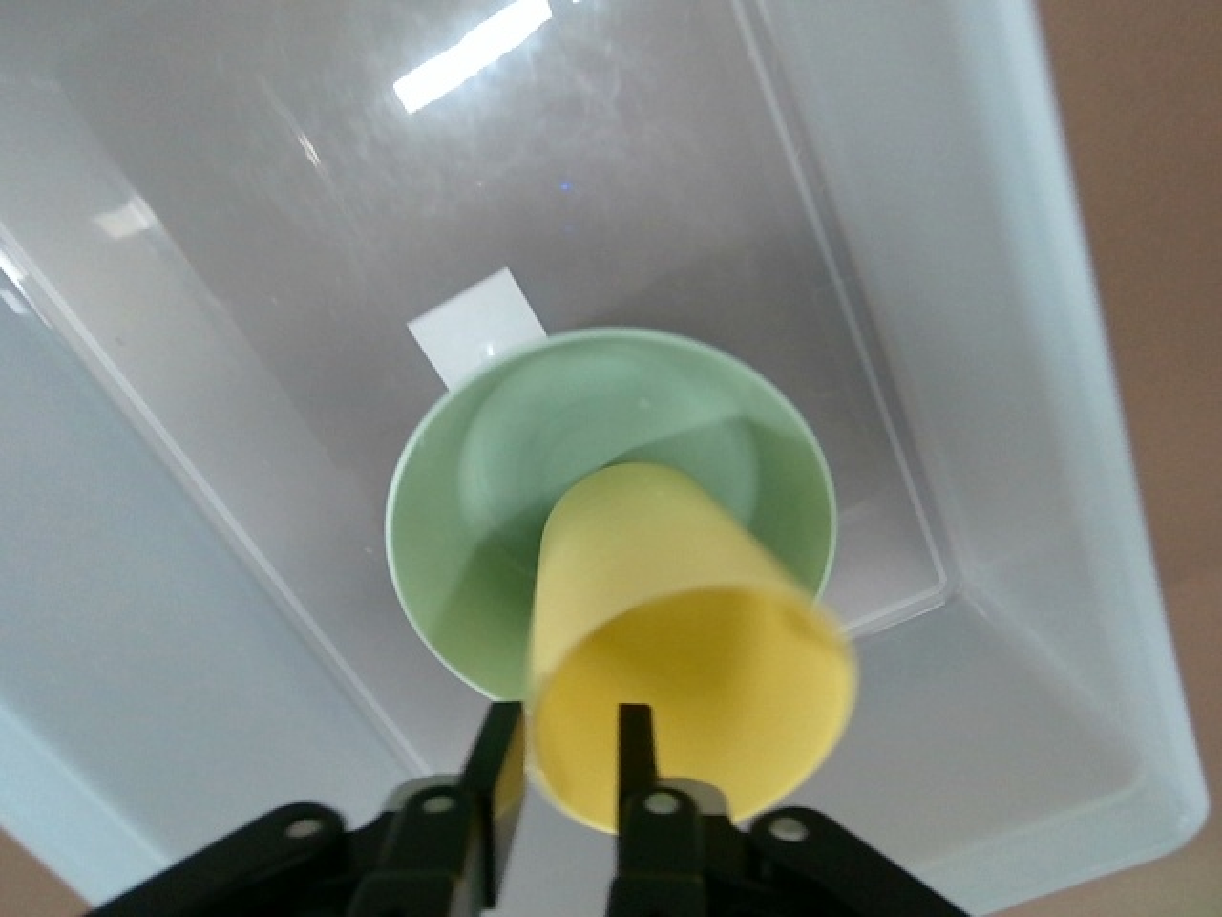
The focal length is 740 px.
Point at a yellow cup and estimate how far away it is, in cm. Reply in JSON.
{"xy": [669, 612], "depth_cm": 21.9}
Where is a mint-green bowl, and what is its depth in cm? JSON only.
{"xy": [579, 402], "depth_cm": 22.8}
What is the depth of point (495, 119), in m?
0.197
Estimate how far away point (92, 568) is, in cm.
19.6
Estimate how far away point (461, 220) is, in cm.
20.6
